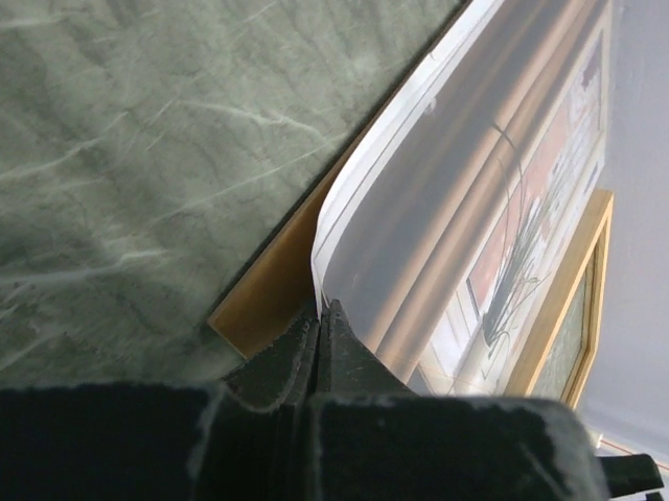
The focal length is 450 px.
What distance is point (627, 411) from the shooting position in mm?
902

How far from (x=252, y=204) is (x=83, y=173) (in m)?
0.047

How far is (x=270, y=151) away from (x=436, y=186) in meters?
0.103

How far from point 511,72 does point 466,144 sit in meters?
0.064

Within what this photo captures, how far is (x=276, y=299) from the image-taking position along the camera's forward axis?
145 mm

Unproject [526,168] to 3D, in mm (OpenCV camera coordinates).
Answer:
(130, -56, 303)

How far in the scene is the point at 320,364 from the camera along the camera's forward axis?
0.091 m

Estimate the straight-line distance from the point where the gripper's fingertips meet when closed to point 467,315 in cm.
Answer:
15.2

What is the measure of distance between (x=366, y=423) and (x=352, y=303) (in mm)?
145

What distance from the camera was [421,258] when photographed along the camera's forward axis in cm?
21.4

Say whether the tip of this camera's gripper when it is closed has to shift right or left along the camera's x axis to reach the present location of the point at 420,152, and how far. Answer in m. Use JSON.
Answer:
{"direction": "right", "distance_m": 0.040}

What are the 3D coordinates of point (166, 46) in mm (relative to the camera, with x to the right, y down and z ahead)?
(-38, -46, 103)

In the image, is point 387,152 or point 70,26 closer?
point 70,26

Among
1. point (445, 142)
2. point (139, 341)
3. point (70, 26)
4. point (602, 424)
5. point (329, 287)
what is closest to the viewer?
point (70, 26)

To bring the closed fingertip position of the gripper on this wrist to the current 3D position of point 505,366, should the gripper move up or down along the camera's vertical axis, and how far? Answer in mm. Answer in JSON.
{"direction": "down", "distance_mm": 77}

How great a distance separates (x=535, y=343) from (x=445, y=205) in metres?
0.246

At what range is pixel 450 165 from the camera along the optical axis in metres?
0.218

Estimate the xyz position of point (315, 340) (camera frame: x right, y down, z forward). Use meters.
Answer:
(-0.004, 0.021, 0.105)

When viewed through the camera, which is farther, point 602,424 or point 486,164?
point 602,424

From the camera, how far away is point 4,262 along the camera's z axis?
3.47 inches

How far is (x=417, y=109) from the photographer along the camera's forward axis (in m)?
0.185

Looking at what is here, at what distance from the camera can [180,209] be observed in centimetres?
11.5

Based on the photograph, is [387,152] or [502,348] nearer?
[387,152]

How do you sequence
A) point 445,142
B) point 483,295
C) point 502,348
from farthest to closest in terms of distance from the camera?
1. point 502,348
2. point 483,295
3. point 445,142

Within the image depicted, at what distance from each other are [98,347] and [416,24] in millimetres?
156

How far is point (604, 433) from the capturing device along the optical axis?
37.66 inches

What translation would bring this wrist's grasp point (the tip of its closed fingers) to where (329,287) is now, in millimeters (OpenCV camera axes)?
(1, -5, 15)
